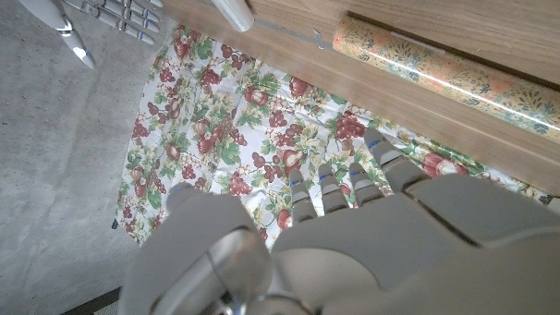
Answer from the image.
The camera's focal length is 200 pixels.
> Tell me the distance between the camera and the spot at pixel (211, 151).
(a) 79.3 cm
(b) 20.5 cm
(c) 40.4 cm
a
> Please tell me the depth of the spot at pixel (438, 15) as seen from the camera.
(a) 10.1 cm
(b) 19.3 cm
b
> Along the viewing direction, how far away is the patterned roll near (452, 69)?
(a) 21.1 cm
(b) 43.9 cm
(c) 189.1 cm
(d) 91.1 cm
a
> closer to camera: the spot at pixel (131, 249) or the spot at pixel (157, 95)?
(a) the spot at pixel (157, 95)
(b) the spot at pixel (131, 249)
a
